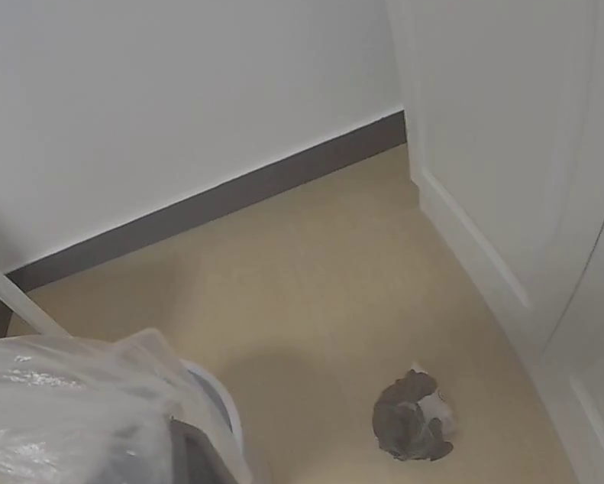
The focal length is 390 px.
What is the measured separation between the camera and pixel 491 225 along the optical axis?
54.5cm

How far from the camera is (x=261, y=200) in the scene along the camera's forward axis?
0.969 meters

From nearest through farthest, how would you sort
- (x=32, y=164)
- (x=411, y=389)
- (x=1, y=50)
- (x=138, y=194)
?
(x=411, y=389)
(x=1, y=50)
(x=32, y=164)
(x=138, y=194)

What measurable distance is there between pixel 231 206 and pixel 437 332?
0.537 metres

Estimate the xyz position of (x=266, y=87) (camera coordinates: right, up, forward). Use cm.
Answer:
(-5.9, 31.1, 78.1)

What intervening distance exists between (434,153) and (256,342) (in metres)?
0.437

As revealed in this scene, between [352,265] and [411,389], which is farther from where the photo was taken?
[352,265]

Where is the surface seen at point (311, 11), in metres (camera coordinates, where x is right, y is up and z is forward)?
(0.042, 0.430, 0.703)

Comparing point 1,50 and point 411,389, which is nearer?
point 411,389

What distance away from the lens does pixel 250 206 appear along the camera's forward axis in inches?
38.15

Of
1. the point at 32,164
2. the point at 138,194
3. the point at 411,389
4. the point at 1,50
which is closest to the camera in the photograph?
the point at 411,389

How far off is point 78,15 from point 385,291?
0.741 meters

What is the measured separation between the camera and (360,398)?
2.033 feet

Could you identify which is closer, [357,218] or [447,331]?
[447,331]

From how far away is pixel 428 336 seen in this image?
0.667 m

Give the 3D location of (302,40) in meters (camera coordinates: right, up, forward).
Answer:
(0.018, 0.386, 0.737)

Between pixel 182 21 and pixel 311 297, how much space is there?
0.562m

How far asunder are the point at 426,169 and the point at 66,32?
2.240ft

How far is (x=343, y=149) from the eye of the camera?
939 mm

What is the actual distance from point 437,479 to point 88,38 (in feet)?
2.955

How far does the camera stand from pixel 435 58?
0.494 m

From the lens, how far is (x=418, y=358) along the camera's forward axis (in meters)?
0.647

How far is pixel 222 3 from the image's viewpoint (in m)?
0.638
